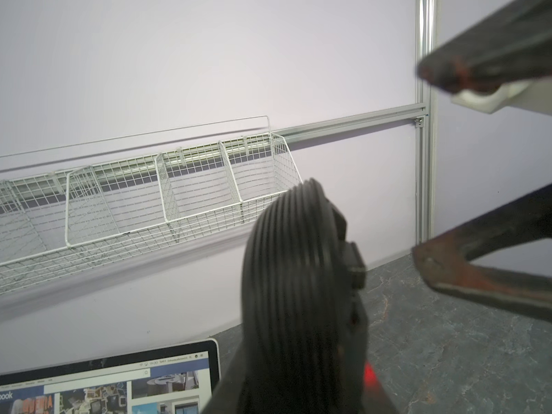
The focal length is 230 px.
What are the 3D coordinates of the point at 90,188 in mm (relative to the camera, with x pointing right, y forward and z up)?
(-335, 451, 31)

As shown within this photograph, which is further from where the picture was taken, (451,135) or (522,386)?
(451,135)

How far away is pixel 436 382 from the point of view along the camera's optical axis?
35.5 centimetres

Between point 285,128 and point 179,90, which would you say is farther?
point 285,128

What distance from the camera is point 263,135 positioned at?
0.493m

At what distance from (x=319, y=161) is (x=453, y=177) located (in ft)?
1.245

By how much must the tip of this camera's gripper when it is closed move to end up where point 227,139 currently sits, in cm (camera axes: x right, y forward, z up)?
(-10.2, 37.8, 17.6)

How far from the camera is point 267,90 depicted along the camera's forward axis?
0.499m

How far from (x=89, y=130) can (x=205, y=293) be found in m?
0.386

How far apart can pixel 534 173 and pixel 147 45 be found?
2.562ft

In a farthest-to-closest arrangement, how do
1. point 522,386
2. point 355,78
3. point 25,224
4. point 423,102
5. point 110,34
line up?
point 423,102 → point 355,78 → point 25,224 → point 110,34 → point 522,386

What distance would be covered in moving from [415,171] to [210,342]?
0.686 metres

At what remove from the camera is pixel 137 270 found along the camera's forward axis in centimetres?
52.9

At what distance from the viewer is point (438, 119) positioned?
23.80 inches

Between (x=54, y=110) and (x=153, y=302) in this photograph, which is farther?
(x=153, y=302)

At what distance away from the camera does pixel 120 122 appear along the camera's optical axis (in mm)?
443

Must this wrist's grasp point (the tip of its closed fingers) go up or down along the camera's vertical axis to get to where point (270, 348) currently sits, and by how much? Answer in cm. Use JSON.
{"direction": "up", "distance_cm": 1.7}

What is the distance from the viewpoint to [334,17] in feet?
1.652

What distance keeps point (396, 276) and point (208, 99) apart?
23.58 inches

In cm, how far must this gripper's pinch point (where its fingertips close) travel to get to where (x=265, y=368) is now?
4.2

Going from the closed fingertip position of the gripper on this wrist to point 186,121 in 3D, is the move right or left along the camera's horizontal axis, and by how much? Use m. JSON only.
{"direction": "left", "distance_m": 0.181}

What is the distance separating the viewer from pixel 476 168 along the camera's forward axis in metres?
0.538

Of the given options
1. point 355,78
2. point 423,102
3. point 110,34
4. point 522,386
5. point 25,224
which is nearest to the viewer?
point 522,386

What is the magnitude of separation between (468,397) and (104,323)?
685 millimetres

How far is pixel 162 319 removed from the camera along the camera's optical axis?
56.4 cm

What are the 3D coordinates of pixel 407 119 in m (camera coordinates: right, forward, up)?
(0.375, 0.628, 0.232)

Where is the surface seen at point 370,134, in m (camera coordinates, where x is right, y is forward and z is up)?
(0.255, 0.602, 0.181)
